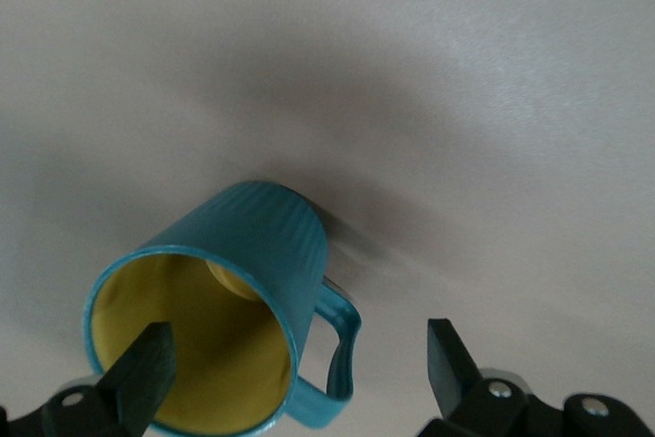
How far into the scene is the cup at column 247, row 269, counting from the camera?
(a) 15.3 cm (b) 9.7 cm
(a)

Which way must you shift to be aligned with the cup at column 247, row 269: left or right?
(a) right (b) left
(b)

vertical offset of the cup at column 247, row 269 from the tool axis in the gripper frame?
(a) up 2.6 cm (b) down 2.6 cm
(a)

